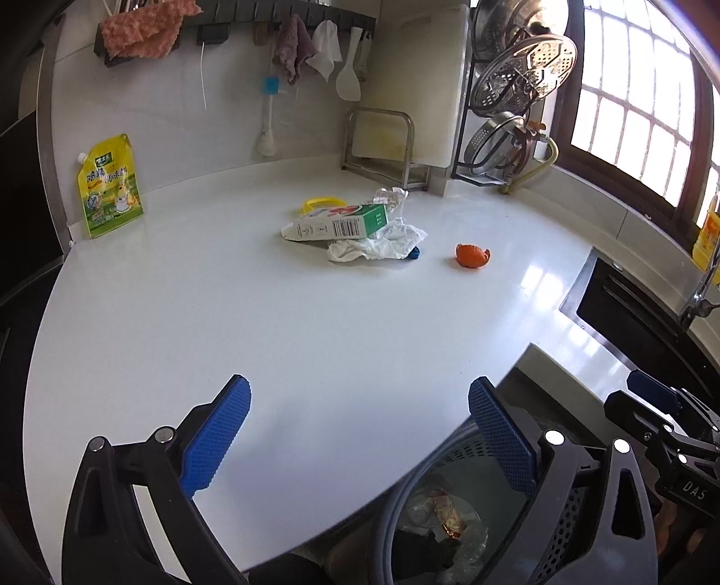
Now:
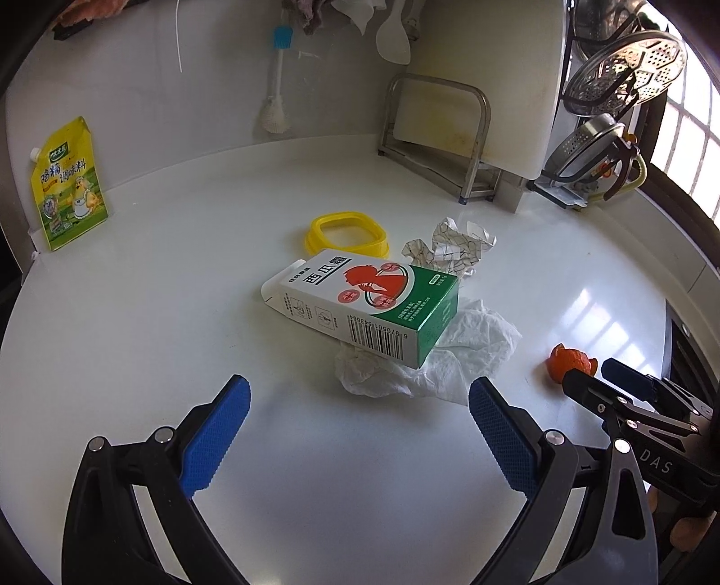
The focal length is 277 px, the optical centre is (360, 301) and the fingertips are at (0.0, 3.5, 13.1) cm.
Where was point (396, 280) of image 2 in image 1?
[353, 208]
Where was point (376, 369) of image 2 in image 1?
[348, 246]
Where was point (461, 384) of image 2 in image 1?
[392, 250]
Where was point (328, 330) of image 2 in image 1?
[322, 236]
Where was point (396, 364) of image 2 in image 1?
[357, 241]
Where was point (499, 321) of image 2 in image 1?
[411, 227]
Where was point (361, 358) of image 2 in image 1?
[340, 243]
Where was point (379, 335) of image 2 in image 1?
[347, 225]
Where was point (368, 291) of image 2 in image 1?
[340, 212]
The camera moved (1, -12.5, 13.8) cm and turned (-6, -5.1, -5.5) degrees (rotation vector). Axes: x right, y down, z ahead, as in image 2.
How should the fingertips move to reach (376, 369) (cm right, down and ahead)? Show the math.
Match in image 1: (348, 246)
Lens distortion: small
Corrected for the turn = (348, 246) rotated by (6, 5.1, 5.5) degrees = (380, 215)
Parallax in y = 215 - 369 = -154 px
Pixels from centre = 215 - 301 = -86 px
Depth = (focal length × move down - pixels from centre × move ahead) / parallax = (277 × (-12.5) - (-86) × 13.8) / (-154) = (-3462.5 - (-1186.8)) / (-154) = -2275.7 / (-154) = 14.8 cm
Right of the camera = (x - centre x) × depth / focal length = (376 - 360) × 14.8 / 277 = 0.9 cm
Down from the camera = (y - centre y) × depth / focal length = (369 - 301) × 14.8 / 277 = 3.6 cm
Offset = (right, down, depth) - fingertips = (0.9, 3.6, 14.8) - (0.0, 3.5, 13.1) = (0.9, 0.1, 1.7) cm
Between the fingers? no
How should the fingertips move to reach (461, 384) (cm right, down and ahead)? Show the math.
Match in image 1: (392, 250)
Lens distortion: small
Corrected for the turn = (392, 250) rotated by (6, 5.1, 5.5) degrees = (425, 223)
Parallax in y = 223 - 384 = -161 px
Pixels from centre = 223 - 301 = -78 px
Depth = (focal length × move down - pixels from centre × move ahead) / parallax = (277 × (-12.5) - (-78) × 13.8) / (-161) = (-3462.5 - (-1076.4)) / (-161) = -2386.1 / (-161) = 14.8 cm
Right of the camera ≈ 5.9 cm
Down from the camera ≈ 4.8 cm
Offset = (right, down, depth) - fingertips = (5.9, 4.8, 14.8) - (0.0, 3.5, 13.1) = (5.9, 1.3, 1.7) cm
Between the fingers? no
